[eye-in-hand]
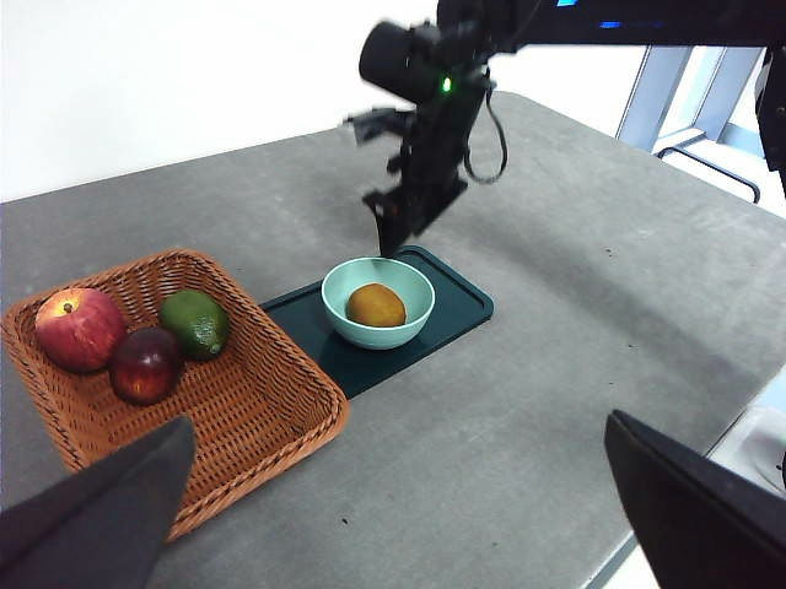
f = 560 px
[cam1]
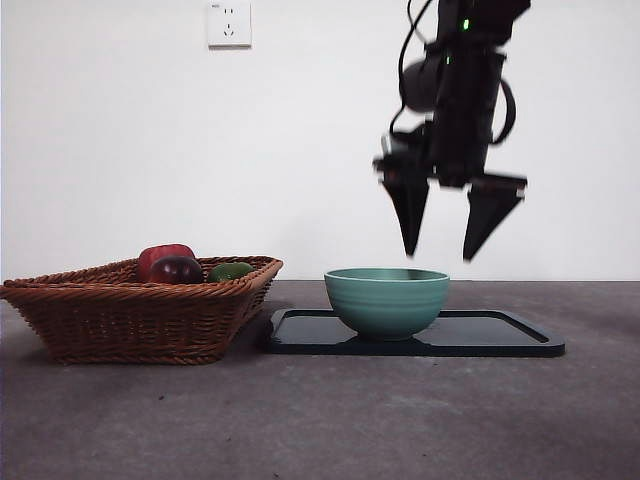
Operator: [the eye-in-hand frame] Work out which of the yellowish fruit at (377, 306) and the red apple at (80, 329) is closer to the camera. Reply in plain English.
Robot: That's the red apple.
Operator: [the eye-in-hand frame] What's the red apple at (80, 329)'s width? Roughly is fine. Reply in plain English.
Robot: Looks like 7 cm.
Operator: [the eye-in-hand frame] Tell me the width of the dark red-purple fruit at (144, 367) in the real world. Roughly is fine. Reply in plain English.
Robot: Best guess: 6 cm.
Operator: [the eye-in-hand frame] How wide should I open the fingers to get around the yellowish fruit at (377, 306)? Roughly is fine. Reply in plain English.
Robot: It's about 6 cm across.
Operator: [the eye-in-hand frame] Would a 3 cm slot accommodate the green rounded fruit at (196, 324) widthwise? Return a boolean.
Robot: false
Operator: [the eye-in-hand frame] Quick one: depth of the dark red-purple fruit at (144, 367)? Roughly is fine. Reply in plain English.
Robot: That's 48 cm.
